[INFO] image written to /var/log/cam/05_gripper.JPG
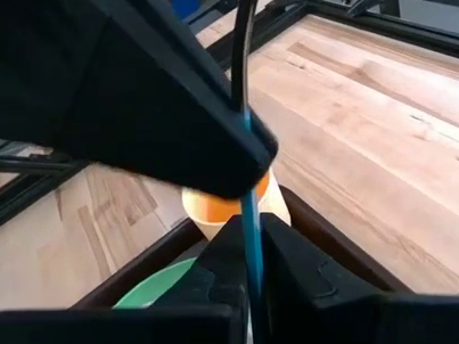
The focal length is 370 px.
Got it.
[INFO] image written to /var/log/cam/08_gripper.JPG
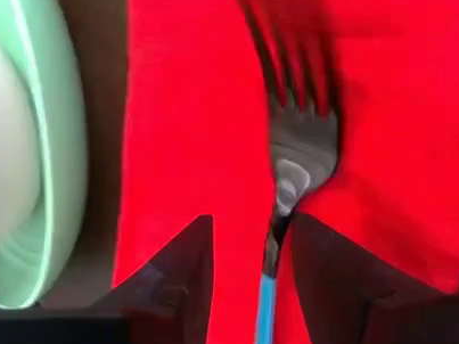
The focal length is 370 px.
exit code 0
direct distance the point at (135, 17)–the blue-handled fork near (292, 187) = 9.1 cm
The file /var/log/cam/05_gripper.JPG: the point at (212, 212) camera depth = 36.6 cm
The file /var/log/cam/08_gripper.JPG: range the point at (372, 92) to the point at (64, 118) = 11.5 cm
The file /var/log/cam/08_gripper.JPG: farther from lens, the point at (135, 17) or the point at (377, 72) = the point at (135, 17)
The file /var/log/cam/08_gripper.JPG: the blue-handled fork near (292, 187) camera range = 11.3 cm
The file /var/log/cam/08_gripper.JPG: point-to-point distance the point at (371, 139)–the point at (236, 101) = 4.5 cm
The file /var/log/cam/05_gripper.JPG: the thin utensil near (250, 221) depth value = 8.5 cm
